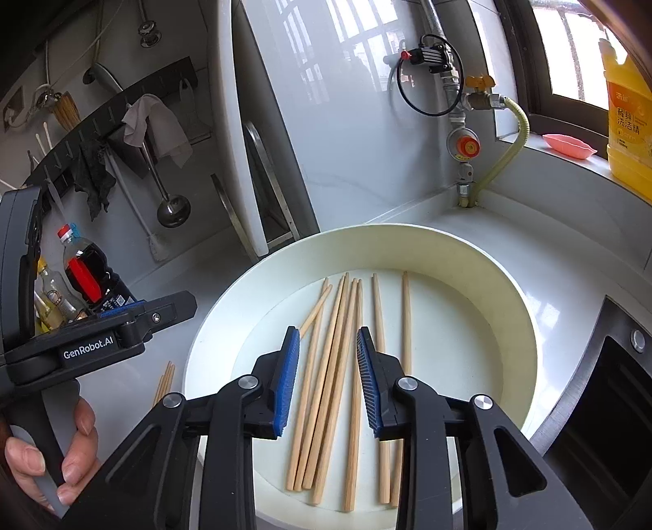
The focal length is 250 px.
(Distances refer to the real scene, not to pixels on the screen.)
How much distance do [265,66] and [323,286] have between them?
27.6 cm

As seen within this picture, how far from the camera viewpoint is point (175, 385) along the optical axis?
0.27 meters

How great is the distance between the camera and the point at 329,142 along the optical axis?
11.18 inches

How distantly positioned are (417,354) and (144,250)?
1.862 feet

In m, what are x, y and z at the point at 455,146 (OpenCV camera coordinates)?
(0.197, -0.204, 0.312)

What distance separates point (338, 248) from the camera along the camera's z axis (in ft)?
0.98

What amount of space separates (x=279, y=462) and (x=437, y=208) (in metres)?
0.44

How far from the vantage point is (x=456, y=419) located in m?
0.06

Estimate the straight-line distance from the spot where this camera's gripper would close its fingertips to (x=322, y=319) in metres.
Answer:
0.14

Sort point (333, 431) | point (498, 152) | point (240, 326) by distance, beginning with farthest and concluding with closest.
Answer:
point (498, 152), point (240, 326), point (333, 431)

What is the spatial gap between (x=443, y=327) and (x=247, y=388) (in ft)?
0.65

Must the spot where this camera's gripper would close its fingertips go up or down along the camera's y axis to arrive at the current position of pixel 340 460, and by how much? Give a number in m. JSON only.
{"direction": "down", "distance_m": 0.101}

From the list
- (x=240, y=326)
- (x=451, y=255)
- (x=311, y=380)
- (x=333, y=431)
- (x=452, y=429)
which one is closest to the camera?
(x=452, y=429)

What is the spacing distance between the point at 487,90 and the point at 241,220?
1.322 ft

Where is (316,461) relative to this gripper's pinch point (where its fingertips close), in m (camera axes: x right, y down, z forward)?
(-0.010, 0.101, 0.022)

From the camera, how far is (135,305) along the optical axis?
110 mm

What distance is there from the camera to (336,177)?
313mm

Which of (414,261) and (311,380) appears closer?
(311,380)

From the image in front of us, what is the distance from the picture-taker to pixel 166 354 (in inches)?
12.71

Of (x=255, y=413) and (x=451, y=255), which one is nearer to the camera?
(x=255, y=413)

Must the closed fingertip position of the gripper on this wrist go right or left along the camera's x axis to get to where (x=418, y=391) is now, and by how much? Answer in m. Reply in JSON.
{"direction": "right", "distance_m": 0.029}

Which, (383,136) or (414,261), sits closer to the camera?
(414,261)

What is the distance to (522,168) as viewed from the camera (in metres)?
0.28

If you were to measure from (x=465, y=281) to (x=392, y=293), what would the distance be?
0.08m

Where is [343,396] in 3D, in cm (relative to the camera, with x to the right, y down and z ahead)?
(1.3, 9.9, 19.4)

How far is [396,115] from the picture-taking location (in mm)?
301

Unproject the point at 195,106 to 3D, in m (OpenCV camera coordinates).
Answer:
(-0.247, -0.322, 0.340)
